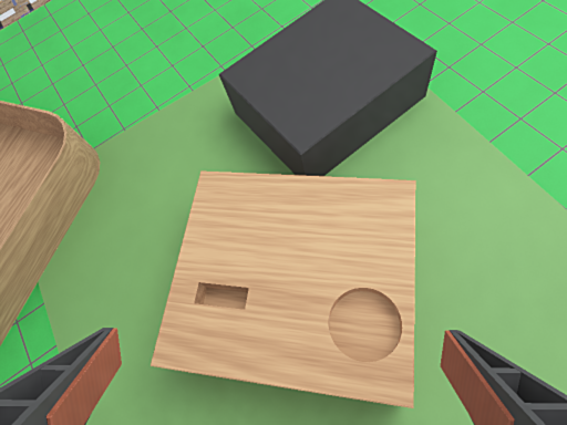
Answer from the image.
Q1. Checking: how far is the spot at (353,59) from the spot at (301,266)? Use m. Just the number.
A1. 0.140

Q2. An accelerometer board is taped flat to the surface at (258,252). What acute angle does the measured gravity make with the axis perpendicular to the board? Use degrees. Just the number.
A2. 0

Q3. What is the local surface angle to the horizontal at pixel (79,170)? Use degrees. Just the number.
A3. 90

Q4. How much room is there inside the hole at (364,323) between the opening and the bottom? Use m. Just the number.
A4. 0.008

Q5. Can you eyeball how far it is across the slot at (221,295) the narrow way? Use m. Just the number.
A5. 0.011

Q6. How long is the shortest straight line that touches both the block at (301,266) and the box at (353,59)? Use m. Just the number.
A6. 0.014

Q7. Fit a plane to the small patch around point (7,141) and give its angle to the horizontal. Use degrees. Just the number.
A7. 0

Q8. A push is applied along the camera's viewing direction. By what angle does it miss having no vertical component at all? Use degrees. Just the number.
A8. 64

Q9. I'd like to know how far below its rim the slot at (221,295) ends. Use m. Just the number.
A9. 0.012

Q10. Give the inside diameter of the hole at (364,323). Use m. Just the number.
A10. 0.034

